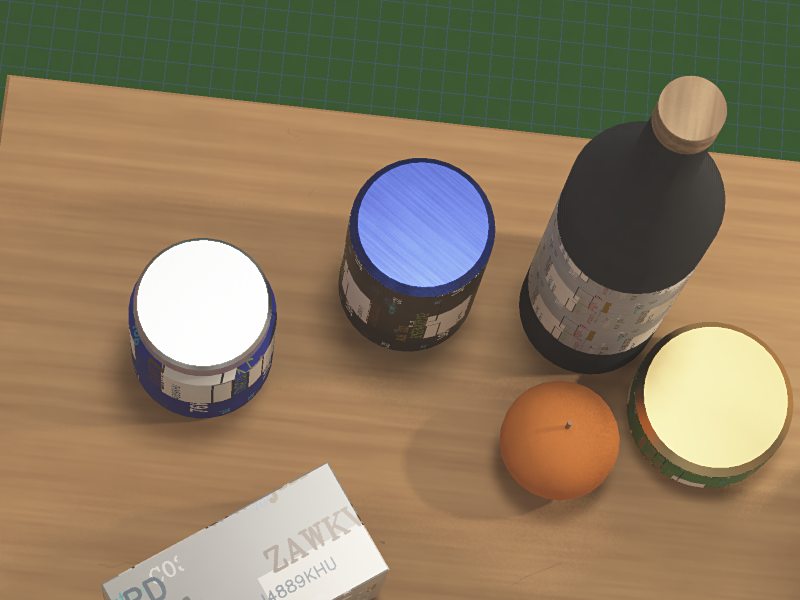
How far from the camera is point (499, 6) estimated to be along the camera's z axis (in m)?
2.23

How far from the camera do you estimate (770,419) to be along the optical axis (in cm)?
131.0

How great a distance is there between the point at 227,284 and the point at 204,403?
0.245ft

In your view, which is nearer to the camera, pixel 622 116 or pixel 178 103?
pixel 178 103

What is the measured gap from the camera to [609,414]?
1292 millimetres

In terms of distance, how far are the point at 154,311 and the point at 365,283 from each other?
10.8cm

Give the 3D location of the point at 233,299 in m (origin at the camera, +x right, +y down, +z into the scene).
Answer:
(-0.084, 0.000, 1.244)

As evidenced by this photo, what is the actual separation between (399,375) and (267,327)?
11.8 centimetres

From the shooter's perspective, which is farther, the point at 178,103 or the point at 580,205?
the point at 178,103

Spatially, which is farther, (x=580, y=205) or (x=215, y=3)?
(x=215, y=3)

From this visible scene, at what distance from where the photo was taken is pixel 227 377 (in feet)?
4.11

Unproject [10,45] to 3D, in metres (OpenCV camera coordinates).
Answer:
(-0.344, -0.225, 2.188)

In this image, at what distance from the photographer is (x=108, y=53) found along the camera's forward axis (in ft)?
7.20

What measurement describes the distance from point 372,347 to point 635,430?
0.486 feet

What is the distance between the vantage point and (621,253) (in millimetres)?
1162

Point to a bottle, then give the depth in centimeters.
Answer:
(627, 232), 115.1 centimeters

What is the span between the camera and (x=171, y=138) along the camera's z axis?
1366 mm

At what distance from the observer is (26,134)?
4.462 feet
